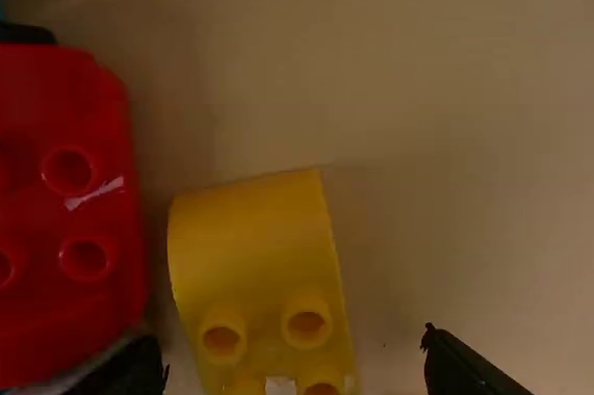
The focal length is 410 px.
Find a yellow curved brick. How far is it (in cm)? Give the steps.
Pixel: (264, 267)
Edges: (182, 321), (341, 294)
Apparent size = sqrt((341 - 182)**2 + (321 - 294)**2) = 161 px
Physical size ~ 3.2 cm
Distance from the camera = focal length * physical size / apparent size = 410 * 3.2 / 161 = 8.1 cm
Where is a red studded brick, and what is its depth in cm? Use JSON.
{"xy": [35, 193], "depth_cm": 6.6}
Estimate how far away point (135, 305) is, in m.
0.080
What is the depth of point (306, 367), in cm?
8.4
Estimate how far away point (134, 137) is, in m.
0.088
